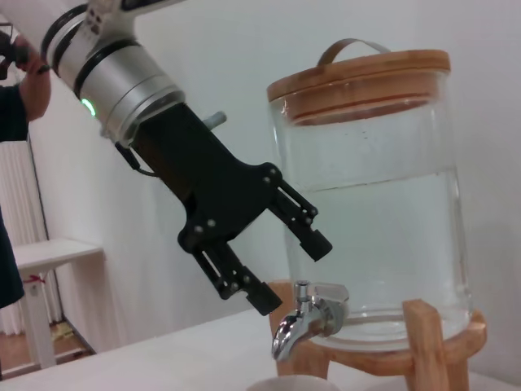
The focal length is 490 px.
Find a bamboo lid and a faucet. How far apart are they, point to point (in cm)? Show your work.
Bamboo lid: pixel (384, 83), depth ≈ 36.6 cm
Faucet: pixel (319, 314), depth ≈ 38.7 cm
Offset in the image plane ≈ 18.1 cm
Depth offset = 38.7 − 36.6 = 2.1 cm
Straight-line distance = √(offset in the image plane² + depth offset²) = √(18.1² + 2.1²) = 18.2 cm
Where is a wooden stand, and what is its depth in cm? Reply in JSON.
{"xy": [433, 366], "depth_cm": 34.5}
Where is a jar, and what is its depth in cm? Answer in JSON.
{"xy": [364, 134], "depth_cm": 37.6}
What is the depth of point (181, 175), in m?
0.32
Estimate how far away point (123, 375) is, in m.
0.70
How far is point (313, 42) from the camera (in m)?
0.71
